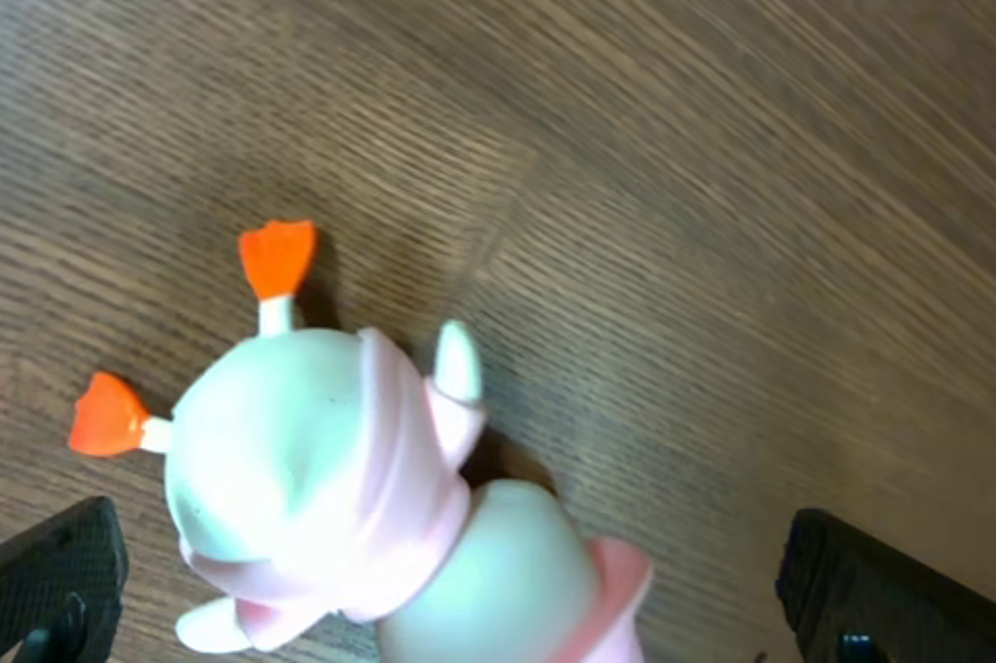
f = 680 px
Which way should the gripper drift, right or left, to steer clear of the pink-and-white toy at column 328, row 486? Right
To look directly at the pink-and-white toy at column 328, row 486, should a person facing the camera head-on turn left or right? Right
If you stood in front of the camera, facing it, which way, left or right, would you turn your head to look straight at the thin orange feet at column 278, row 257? Right
